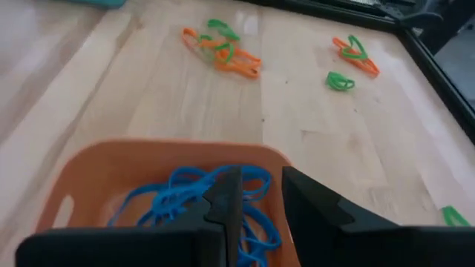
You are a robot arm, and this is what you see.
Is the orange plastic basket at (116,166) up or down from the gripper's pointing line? down
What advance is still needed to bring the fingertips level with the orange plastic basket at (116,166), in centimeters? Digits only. 6.2
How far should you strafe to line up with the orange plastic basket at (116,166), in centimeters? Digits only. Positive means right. -10.2
